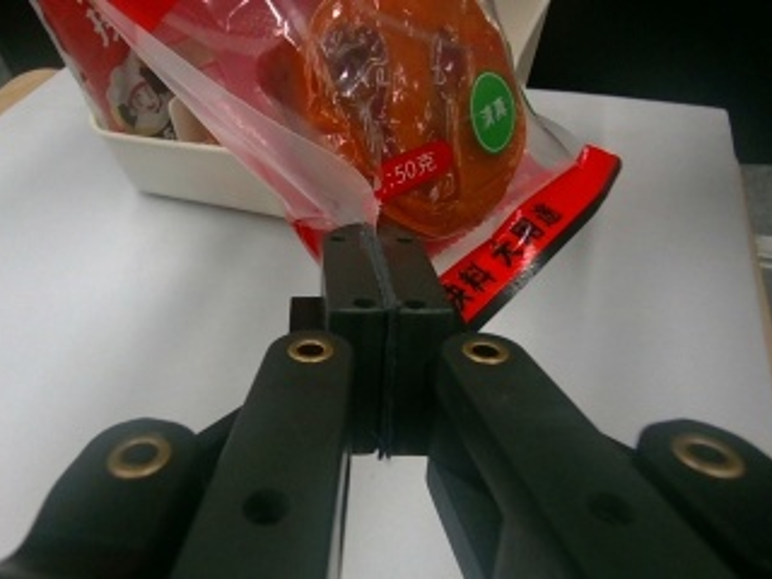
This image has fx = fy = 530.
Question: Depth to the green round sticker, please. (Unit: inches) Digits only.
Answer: 5.4

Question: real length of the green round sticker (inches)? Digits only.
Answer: 0.8

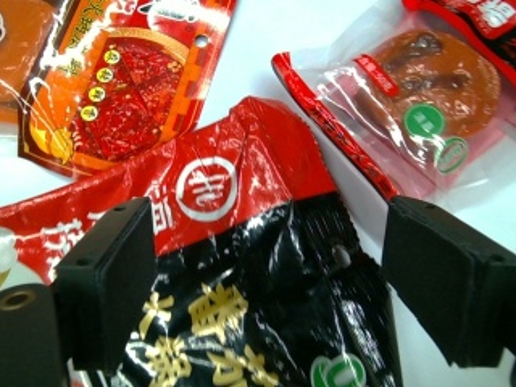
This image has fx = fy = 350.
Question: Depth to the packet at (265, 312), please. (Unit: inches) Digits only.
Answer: 5.1

